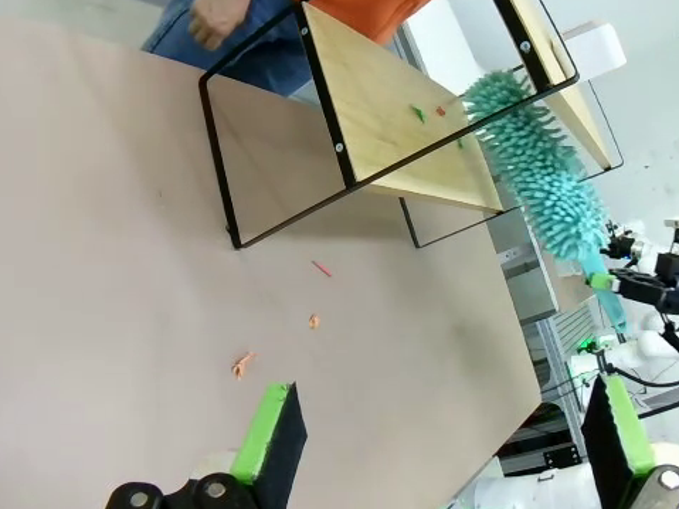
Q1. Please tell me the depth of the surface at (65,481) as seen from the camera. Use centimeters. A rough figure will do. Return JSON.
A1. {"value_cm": 31}

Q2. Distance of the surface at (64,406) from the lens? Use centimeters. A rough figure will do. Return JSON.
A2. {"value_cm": 34}

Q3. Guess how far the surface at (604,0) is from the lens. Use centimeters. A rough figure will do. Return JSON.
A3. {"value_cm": 229}

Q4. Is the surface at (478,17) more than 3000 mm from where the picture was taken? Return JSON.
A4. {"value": false}

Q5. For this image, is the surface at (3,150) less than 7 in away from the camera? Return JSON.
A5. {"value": false}

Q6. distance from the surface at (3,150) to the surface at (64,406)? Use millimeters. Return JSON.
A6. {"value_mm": 216}

